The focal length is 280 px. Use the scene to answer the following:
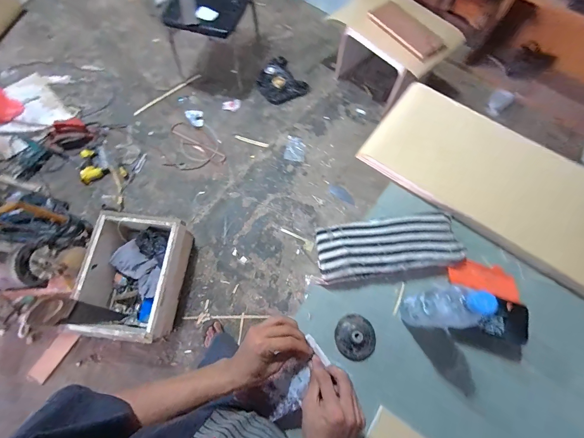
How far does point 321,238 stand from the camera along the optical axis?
0.639m

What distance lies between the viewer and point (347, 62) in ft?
6.002

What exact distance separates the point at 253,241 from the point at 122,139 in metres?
1.061

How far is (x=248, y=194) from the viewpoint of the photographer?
160.4cm

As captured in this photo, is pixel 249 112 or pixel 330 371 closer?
pixel 330 371

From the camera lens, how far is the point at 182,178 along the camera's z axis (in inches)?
65.25

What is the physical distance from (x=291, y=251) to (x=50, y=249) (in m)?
1.044

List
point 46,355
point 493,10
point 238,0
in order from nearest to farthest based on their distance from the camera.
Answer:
1. point 46,355
2. point 238,0
3. point 493,10

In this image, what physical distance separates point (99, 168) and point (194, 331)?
111.1cm

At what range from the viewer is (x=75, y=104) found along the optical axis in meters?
1.917

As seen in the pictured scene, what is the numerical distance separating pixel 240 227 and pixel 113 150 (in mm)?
931

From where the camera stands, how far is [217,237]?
151.0 cm

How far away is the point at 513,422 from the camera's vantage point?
1.890 feet

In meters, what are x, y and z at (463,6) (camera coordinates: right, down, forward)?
(1.179, -1.465, 1.918)

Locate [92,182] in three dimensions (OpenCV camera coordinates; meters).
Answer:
(-1.169, -0.212, 1.629)

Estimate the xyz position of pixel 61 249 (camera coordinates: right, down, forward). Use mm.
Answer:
(-1008, 131, 1218)

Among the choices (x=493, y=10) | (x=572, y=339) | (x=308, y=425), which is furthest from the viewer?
(x=493, y=10)

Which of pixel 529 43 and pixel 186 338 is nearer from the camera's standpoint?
pixel 186 338

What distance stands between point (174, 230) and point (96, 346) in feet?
2.276

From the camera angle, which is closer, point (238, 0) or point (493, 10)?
point (238, 0)

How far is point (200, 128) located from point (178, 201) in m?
0.521

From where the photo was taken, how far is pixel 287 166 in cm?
165.5

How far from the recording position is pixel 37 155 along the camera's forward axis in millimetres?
1642
